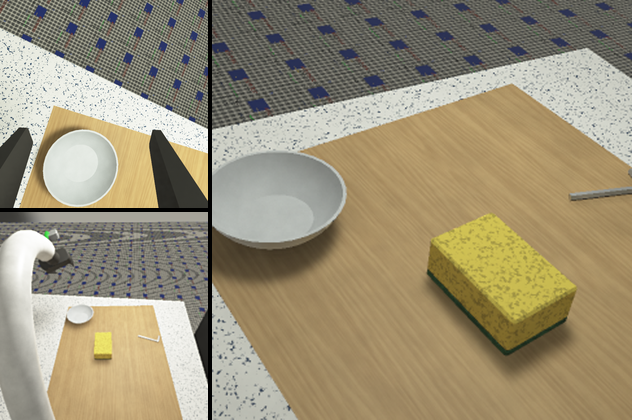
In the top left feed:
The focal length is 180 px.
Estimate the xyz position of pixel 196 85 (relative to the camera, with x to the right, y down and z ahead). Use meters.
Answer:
(0.766, -0.152, 1.526)

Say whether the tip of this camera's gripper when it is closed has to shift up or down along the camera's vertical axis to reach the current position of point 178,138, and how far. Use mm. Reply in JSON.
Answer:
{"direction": "down", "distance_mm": 55}

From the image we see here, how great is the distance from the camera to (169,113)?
0.395 metres

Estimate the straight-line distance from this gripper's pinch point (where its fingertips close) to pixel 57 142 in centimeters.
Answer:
20.5

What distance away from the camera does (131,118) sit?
37.2 centimetres

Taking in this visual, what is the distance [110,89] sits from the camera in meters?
0.364

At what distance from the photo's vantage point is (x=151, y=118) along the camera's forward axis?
383 mm

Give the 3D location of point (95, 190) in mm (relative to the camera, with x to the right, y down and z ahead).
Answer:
(-14, 151, 322)

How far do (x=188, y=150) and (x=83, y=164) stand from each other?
22.9cm

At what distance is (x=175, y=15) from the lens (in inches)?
59.90

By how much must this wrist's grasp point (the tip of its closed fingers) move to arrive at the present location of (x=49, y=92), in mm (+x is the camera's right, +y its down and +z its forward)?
(-89, -39, 222)

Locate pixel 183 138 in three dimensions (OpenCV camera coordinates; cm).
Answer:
(17.3, 7.6, 40.0)

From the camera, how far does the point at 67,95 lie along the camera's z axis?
13.44 inches

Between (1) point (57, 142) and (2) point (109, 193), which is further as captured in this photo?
(2) point (109, 193)

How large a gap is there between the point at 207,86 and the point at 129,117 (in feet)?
4.767

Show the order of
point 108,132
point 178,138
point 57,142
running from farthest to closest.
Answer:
point 178,138 → point 108,132 → point 57,142

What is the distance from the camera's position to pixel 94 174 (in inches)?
13.35

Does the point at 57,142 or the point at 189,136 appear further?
the point at 189,136

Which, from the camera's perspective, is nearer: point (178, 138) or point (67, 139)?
point (67, 139)

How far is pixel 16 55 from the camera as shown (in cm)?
32.3

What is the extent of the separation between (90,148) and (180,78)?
1.344 m

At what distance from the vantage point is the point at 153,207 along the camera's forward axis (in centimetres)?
37.0

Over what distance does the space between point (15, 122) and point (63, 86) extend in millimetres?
102

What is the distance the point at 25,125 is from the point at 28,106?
3.3 centimetres

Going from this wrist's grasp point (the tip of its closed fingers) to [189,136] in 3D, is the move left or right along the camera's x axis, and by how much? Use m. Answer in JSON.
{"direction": "right", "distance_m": 0.194}

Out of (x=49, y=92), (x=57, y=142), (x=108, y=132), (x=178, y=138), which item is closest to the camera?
(x=57, y=142)

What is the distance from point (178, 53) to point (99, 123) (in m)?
1.375
